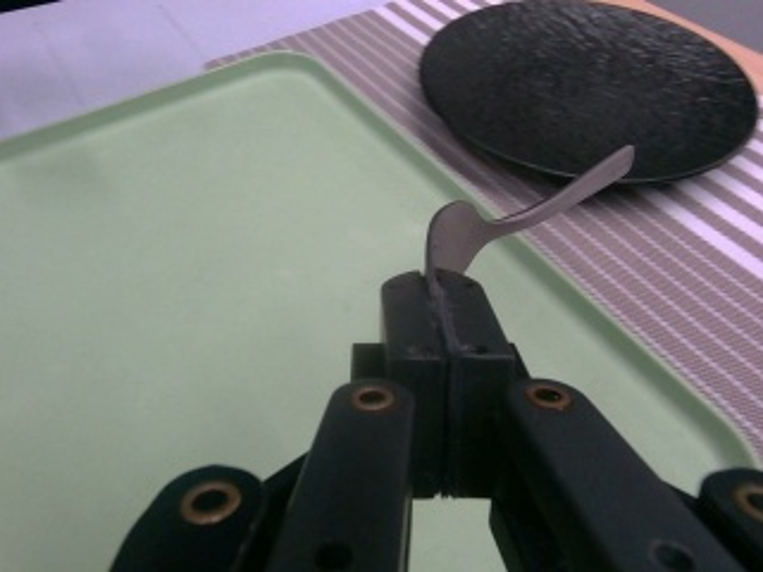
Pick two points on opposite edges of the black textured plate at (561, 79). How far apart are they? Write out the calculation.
Actual size: about 20.2 cm
Opposite edges: (419, 73), (756, 106)
Size in pixels = sqrt((756 - 419)^2 + (106 - 73)^2) = 339 px
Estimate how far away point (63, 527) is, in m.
0.187
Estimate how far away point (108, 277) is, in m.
0.257
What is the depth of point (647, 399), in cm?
21.4
